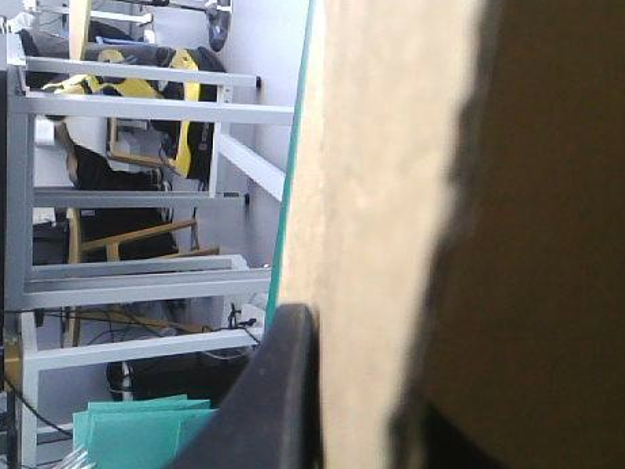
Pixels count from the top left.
From where this photo was taken, how far away is the spot at pixel x=53, y=431?
A. 301 centimetres
B. 212 centimetres
C. 149 centimetres
D. 105 centimetres
B.
How far into the scene is the spot at pixel x=304, y=374, counting from the camera?
A. 9 centimetres
B. 6 centimetres
A.
Depth reading at the spot at pixel x=328, y=381?
A. 13 centimetres
B. 9 centimetres
B.
dist the spot at pixel x=274, y=420 to the spot at pixel x=339, y=400? Roughly is fine.
1 centimetre
Find the distance between the spot at pixel x=274, y=420 and the camera.
A. 5 centimetres
B. 8 centimetres
B.
